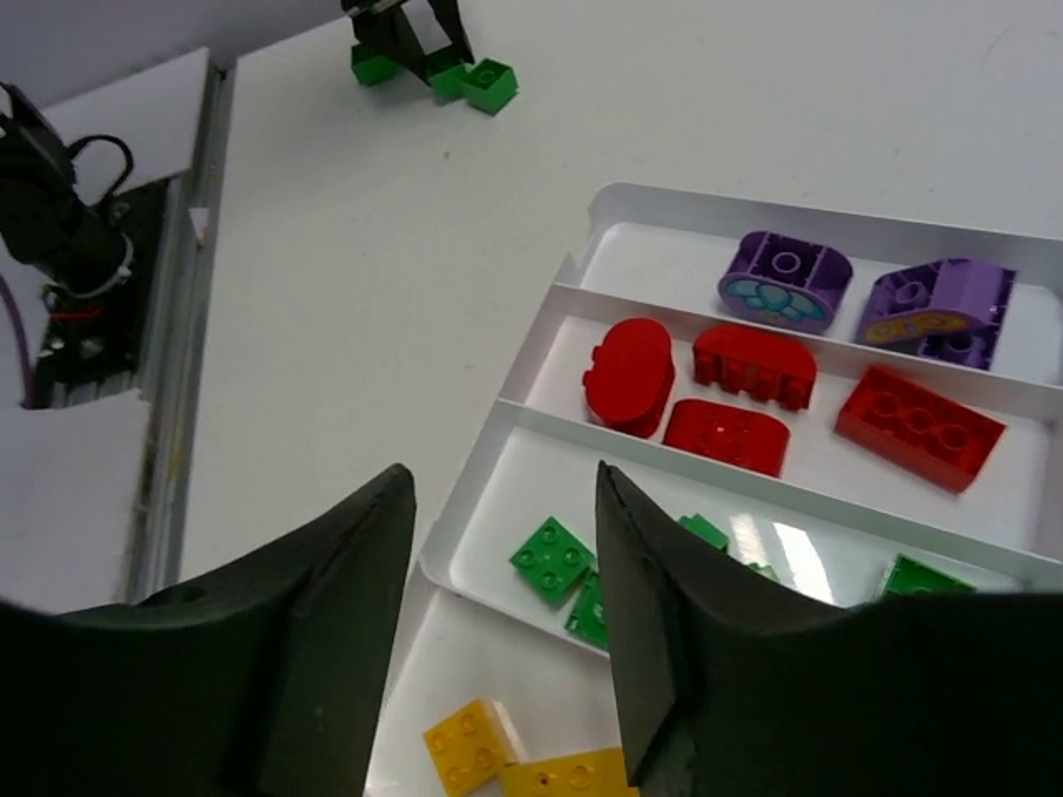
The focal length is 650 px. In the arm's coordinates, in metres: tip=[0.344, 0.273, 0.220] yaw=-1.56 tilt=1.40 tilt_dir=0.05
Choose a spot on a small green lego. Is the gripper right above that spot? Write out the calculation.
Small green lego: pixel (585, 623)
Where the gripper would land: (612, 635)
Gap right in the picture ≈ -0.011 m
Gap up in the picture ≈ 0.004 m
Picture right, in the arm's axes = (cos(yaw), sin(yaw)) = (cos(-1.56), sin(-1.56)) = (0.011, -1.000)
Picture up, in the arm's axes = (-sin(yaw), cos(yaw)) = (1.000, 0.011)
Move = gap right * picture right + gap up * picture up = -0.011 * (0.011, -1.000) + 0.004 * (1.000, 0.011) = (0.004, 0.011) m
Goal = tip + move = (0.344, 0.273) + (0.004, 0.011) = (0.348, 0.284) m
Length of the move = sqrt(0.004^2 + 0.011^2) = 0.012 m
Lined up (within 0.02 m)? 0.012 < 0.02, so yes
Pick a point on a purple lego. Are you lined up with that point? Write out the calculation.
Purple lego: pixel (784, 281)
Where the gripper would land: (612, 635)
Gap right in the picture ≈ 0.106 m
Gap up in the picture ≈ 0.168 m
Picture right, in the arm's axes = (cos(yaw), sin(yaw)) = (cos(-1.56), sin(-1.56)) = (0.011, -1.000)
Picture up, in the arm's axes = (-sin(yaw), cos(yaw)) = (1.000, 0.011)
Move = gap right * picture right + gap up * picture up = 0.106 * (0.011, -1.000) + 0.168 * (1.000, 0.011) = (0.169, -0.104) m
Goal = tip + move = (0.344, 0.273) + (0.169, -0.104) = (0.513, 0.169) m
Length of the move = sqrt(0.169^2 + (-0.104)^2) = 0.198 m
Lined up (within 0.02 m)? 0.198 >= 0.02, so no
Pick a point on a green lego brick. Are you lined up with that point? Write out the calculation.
Green lego brick: pixel (552, 560)
Where the gripper would land: (612, 635)
Gap right in the picture ≈ -0.026 m
Gap up in the picture ≈ 0.033 m
Picture right, in the arm's axes = (cos(yaw), sin(yaw)) = (cos(-1.56), sin(-1.56)) = (0.011, -1.000)
Picture up, in the arm's axes = (-sin(yaw), cos(yaw)) = (1.000, 0.011)
Move = gap right * picture right + gap up * picture up = -0.026 * (0.011, -1.000) + 0.033 * (1.000, 0.011) = (0.033, 0.026) m
Goal = tip + move = (0.344, 0.273) + (0.033, 0.026) = (0.377, 0.299) m
Length of the move = sqrt(0.033^2 + 0.026^2) = 0.042 m
Lined up (within 0.02 m)? 0.042 >= 0.02, so no
